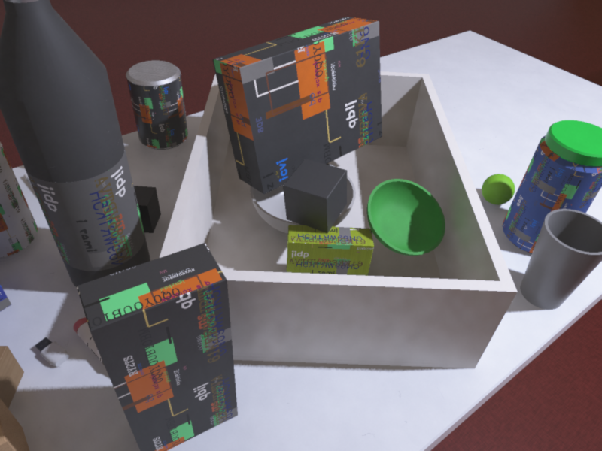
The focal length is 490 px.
For the log: distance between the bowl at [405, 217] and the block at [315, 195]? Answer in mm.
Answer: About 129 millimeters, straight-line.
Which is more close to camera, the bowl at [405, 217] or the plug at [52, 352]?
Answer: The nearer one is the plug.
What distance separates pixel [408, 329] from the camera? Answer in mm.
Answer: The depth is 441 millimeters.
Pixel [495, 46] or pixel [68, 243], which one's closer?
Answer: That's pixel [68, 243].
